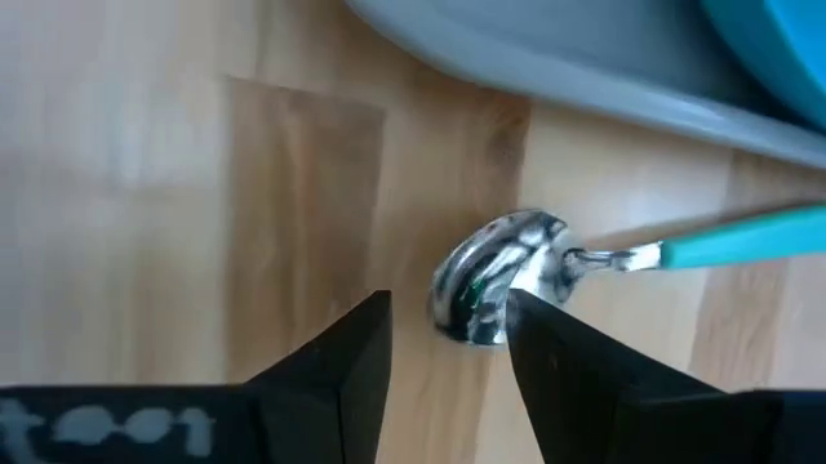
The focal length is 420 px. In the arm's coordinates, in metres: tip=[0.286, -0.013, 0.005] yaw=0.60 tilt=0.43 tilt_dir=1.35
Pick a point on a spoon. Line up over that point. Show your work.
Spoon: pixel (523, 253)
Where the gripper would land: (454, 309)
Gap right in the image ~ 0.020 m
Gap up in the image ~ 0.014 m
Image right, in the arm's axes = (cos(yaw), sin(yaw)) = (cos(0.60), sin(0.60)) = (0.825, 0.565)
Image up, in the arm's axes = (-sin(yaw), cos(yaw)) = (-0.565, 0.825)
Move = gap right * image right + gap up * image up = 0.020 * (0.825, 0.565) + 0.014 * (-0.565, 0.825) = (0.009, 0.023) m
Goal = tip + move = (0.286, -0.013) + (0.009, 0.023) = (0.295, 0.010) m
Length of the move = sqrt(0.009**2 + 0.023**2) = 0.025 m
Lined up before moving (within 0.02 m)? 0.025 >= 0.02, so no
